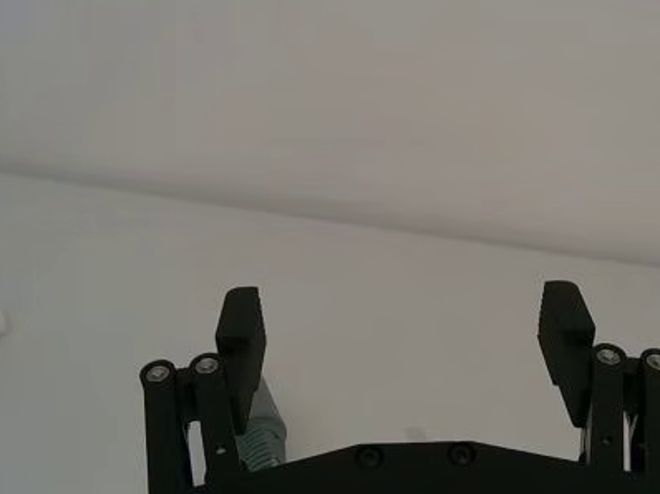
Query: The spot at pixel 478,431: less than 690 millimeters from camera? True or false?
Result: true
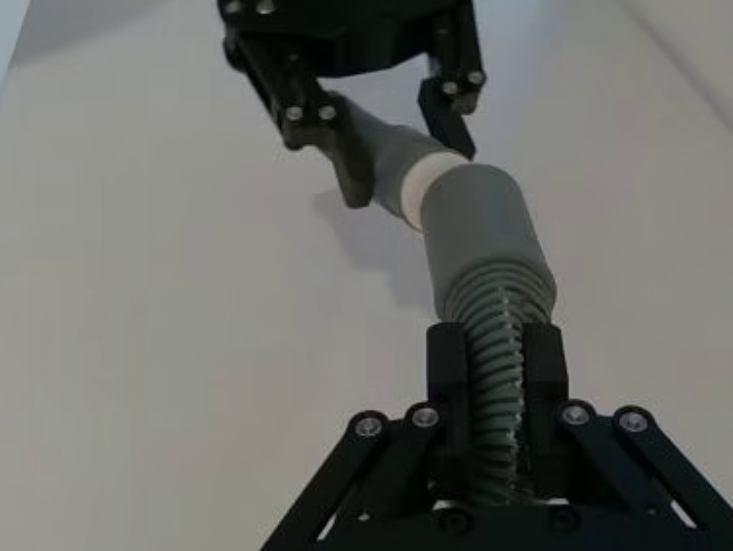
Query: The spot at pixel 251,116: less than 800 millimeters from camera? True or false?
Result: true
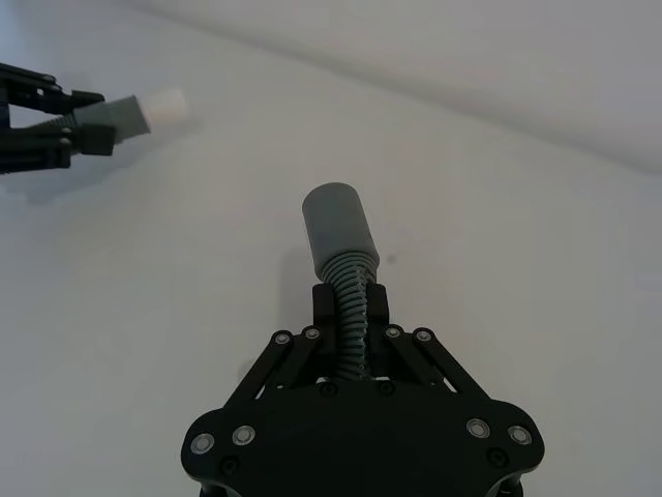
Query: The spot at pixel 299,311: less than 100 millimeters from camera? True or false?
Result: false
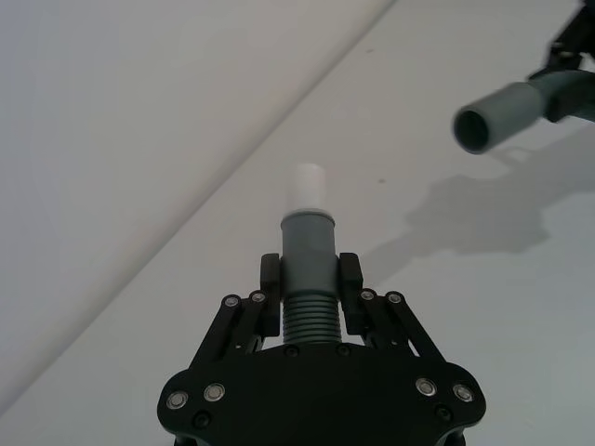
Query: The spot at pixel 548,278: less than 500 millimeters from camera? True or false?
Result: true
